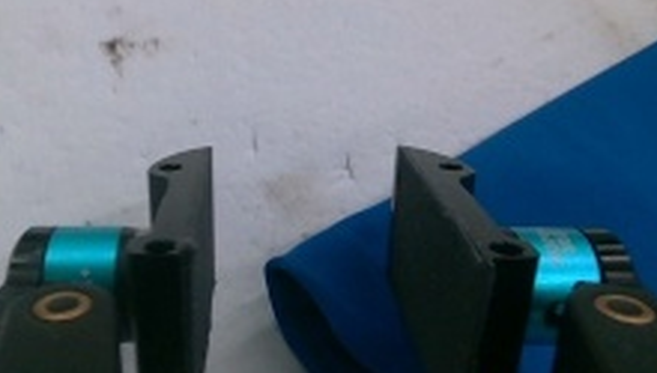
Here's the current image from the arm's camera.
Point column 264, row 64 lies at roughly 15.1 cm from the camera.
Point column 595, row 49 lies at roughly 17.7 cm from the camera.
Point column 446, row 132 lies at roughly 15.3 cm from the camera.
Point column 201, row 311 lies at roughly 8.3 cm from the camera.
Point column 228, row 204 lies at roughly 13.1 cm from the camera.
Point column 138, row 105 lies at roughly 13.8 cm from the camera.
